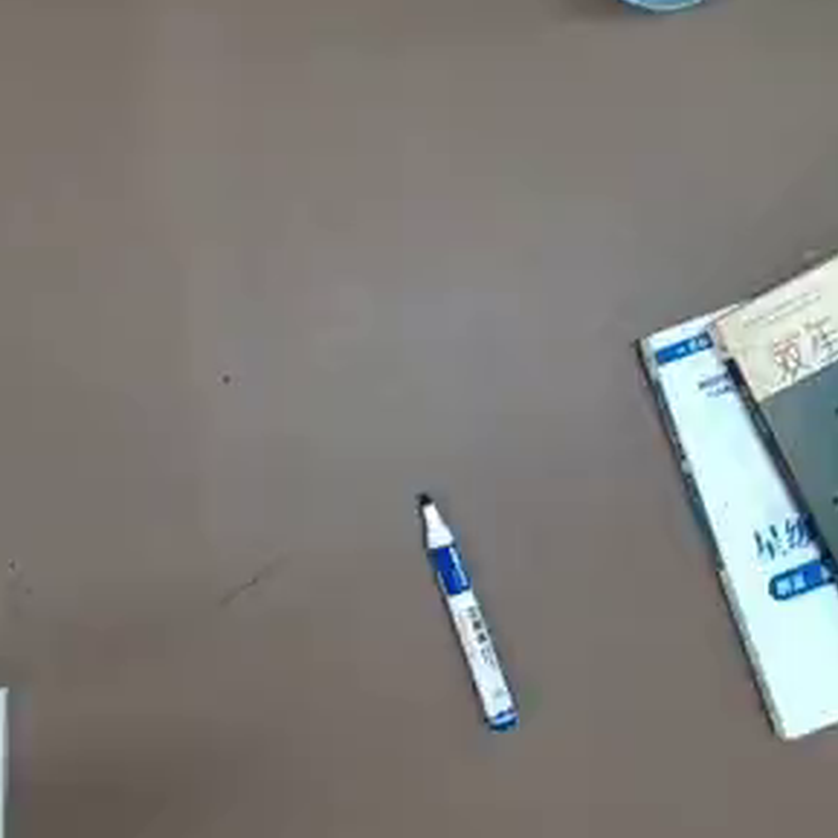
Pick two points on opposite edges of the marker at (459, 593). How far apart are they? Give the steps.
Real size ~ 13.5 cm
Edges: (426, 495), (506, 728)
Size in the image = sqrt((506 - 426)**2 + (728 - 495)**2) = 246 px
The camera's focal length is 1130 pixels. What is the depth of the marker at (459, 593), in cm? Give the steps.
Depth = focal length * real size / size in the image = 1130 * 13.5 / 246 = 62.0 cm
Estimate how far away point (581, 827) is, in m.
0.629
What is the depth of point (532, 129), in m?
0.627
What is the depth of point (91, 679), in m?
0.622
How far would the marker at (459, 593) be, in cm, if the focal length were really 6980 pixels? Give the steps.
Depth = focal length * real size / size in the image = 6980 * 13.5 / 246 = 383.0 cm
